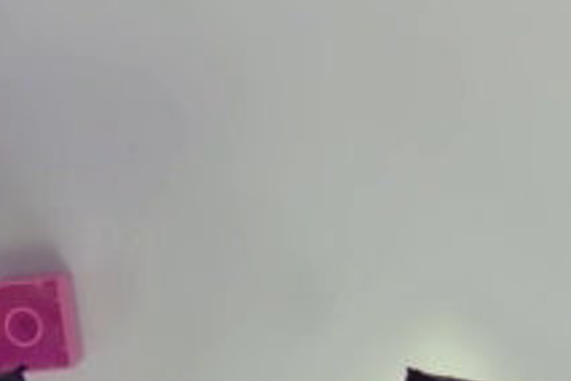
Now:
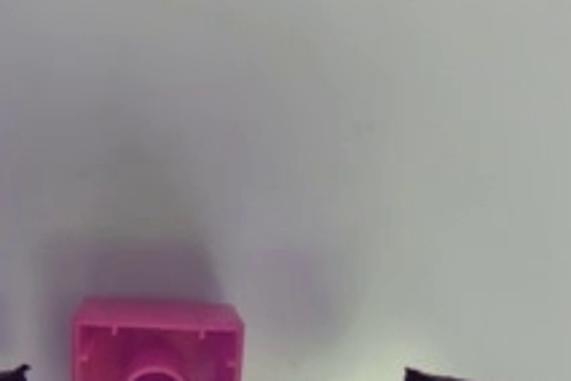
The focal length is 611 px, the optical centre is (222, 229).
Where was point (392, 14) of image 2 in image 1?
[150, 72]
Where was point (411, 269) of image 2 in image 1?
[191, 232]
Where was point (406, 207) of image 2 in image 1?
[179, 193]
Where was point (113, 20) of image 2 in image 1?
out of view
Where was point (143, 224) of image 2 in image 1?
[21, 233]
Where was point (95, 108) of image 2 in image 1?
out of view
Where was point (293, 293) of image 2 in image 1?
[115, 260]
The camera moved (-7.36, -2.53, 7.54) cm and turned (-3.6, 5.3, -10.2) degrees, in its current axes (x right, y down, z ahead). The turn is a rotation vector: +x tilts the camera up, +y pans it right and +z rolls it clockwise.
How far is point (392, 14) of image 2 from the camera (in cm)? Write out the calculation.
In image 1: (150, 72)
Lens distortion: too large to triangulate
Estimated depth ≈ 13.3 cm
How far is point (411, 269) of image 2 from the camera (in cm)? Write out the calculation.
In image 1: (191, 232)
Lens distortion: too large to triangulate
Estimated depth ≈ 13.8 cm
